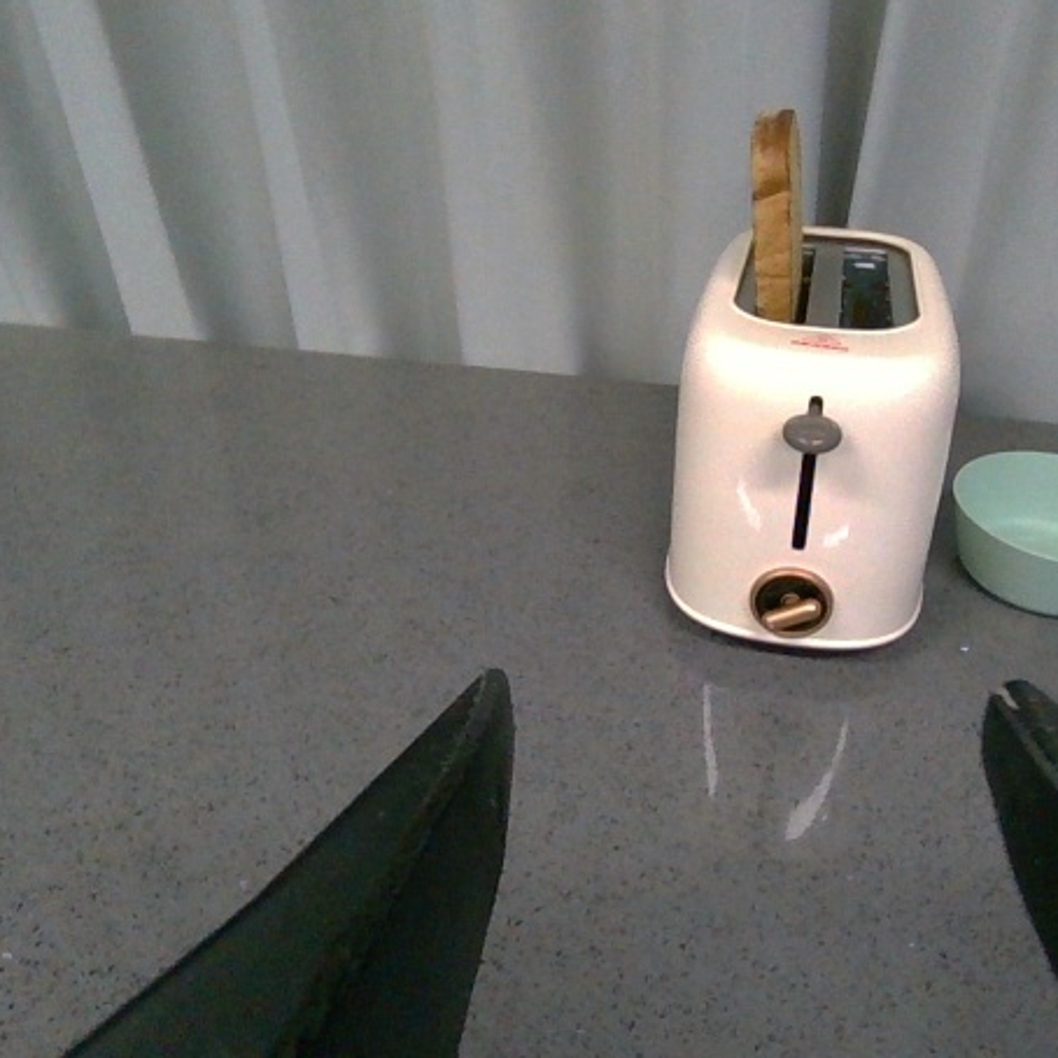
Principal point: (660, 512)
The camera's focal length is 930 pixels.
Question: With axes x right, y down, z forward, give the vector in centimetres that goes from the camera to the toaster.
Answer: (6.2, -3.8, 37.5)

